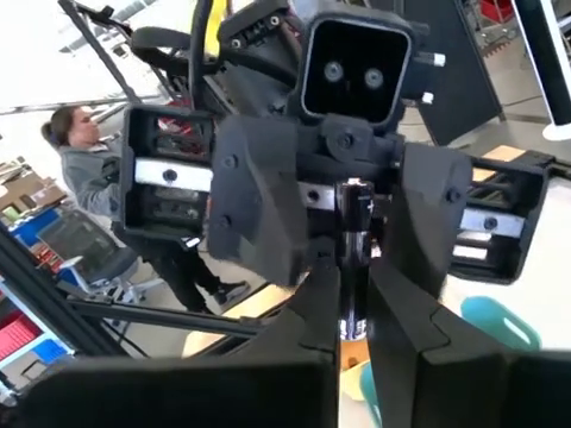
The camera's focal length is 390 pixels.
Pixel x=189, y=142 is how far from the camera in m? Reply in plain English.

About 0.173 m.

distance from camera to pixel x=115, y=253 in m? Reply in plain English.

3.666 m from the camera.

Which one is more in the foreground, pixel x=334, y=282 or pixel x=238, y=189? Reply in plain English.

Should be pixel x=334, y=282.

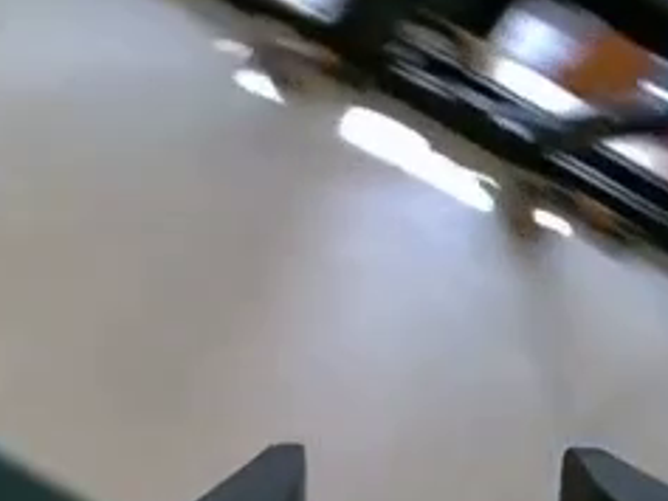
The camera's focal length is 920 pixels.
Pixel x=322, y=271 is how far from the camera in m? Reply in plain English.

About 0.452 m.

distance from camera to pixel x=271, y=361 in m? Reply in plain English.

0.391 m from the camera.

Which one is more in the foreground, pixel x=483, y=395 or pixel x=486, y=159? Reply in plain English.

Should be pixel x=483, y=395.

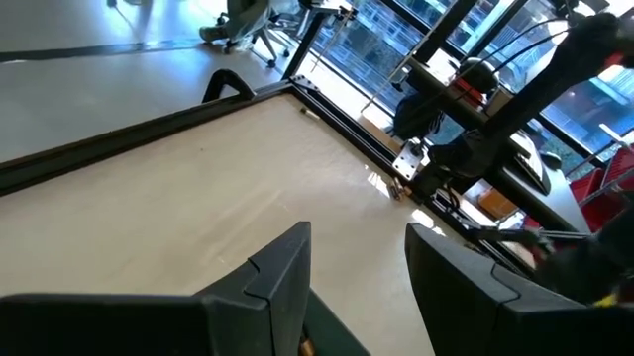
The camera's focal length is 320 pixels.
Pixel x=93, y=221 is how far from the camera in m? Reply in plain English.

About 0.307 m.

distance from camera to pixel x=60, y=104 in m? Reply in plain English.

1.364 m from the camera.

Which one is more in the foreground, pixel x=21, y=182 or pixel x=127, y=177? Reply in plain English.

Should be pixel x=21, y=182.

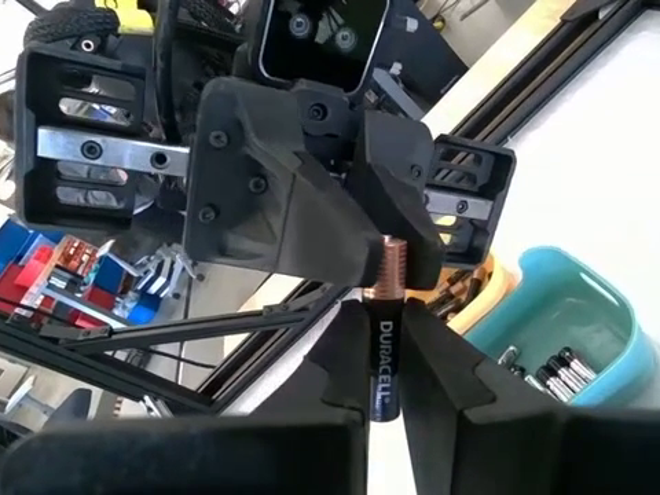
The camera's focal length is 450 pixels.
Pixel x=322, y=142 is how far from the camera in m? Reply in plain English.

About 0.168 m.

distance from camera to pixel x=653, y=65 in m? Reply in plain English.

0.396 m from the camera.

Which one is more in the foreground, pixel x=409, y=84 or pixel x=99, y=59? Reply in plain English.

Should be pixel x=99, y=59.

